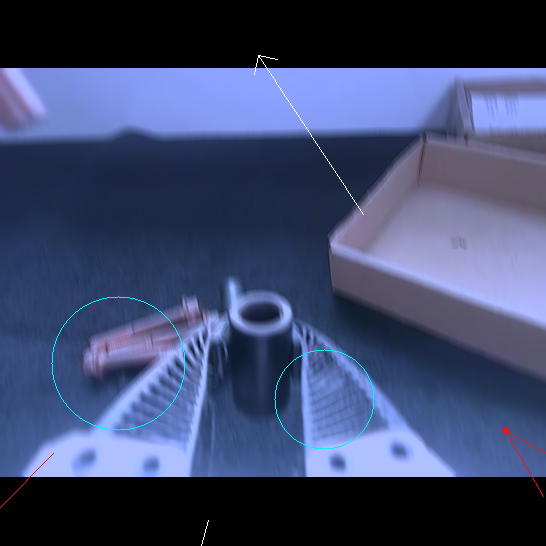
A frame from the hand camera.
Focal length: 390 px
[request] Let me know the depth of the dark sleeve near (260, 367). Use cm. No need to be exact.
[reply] 12 cm
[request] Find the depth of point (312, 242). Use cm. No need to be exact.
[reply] 31 cm
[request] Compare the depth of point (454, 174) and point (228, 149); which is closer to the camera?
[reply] point (454, 174)
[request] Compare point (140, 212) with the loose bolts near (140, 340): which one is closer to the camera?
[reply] the loose bolts near (140, 340)
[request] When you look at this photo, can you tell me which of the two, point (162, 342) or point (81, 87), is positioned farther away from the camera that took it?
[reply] point (81, 87)
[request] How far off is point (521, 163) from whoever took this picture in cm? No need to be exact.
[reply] 28 cm
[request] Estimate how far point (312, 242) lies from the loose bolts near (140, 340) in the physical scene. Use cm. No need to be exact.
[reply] 15 cm
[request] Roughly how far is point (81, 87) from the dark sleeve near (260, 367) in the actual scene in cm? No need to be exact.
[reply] 48 cm
